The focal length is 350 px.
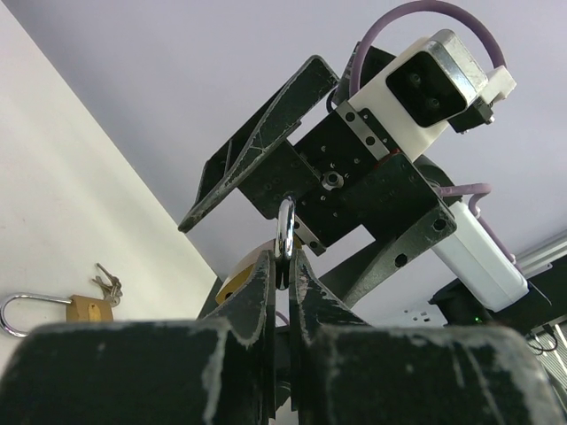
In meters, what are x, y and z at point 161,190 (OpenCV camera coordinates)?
(-0.267, -0.044, 0.724)

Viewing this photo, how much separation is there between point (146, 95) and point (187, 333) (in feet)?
2.39

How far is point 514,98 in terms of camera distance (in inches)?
25.24

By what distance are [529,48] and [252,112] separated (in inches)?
20.27

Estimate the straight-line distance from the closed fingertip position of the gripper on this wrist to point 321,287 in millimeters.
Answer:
50

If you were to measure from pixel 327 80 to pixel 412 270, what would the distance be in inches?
24.89

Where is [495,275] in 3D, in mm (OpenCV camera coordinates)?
(222, 69, 368)

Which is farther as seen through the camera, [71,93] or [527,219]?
[527,219]

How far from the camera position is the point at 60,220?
42.0cm

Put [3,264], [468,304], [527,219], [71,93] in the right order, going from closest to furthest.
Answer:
1. [3,264]
2. [468,304]
3. [71,93]
4. [527,219]

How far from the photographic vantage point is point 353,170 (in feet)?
0.76

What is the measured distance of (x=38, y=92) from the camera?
0.51 meters

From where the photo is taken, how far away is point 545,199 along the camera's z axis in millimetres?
698

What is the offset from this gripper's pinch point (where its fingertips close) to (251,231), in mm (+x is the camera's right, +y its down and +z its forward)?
(-78, 23, 590)

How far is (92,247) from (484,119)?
1.484ft

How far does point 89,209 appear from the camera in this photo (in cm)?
47.4

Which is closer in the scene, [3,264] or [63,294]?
[3,264]

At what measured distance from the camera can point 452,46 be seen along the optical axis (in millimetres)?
183

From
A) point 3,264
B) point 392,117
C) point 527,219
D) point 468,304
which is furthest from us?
point 527,219

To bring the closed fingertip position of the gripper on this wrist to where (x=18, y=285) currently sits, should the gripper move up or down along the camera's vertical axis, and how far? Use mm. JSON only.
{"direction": "down", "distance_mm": 52}

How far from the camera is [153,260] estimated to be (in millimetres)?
540

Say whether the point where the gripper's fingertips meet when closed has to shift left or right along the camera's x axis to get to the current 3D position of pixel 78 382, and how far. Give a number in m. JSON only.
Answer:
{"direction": "left", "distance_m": 0.017}

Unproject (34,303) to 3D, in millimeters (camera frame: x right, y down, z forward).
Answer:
(-251, 90, 337)

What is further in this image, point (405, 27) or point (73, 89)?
point (73, 89)

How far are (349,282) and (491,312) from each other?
0.29 meters

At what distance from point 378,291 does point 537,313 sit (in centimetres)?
40.1

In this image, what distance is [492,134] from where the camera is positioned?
66.3 centimetres
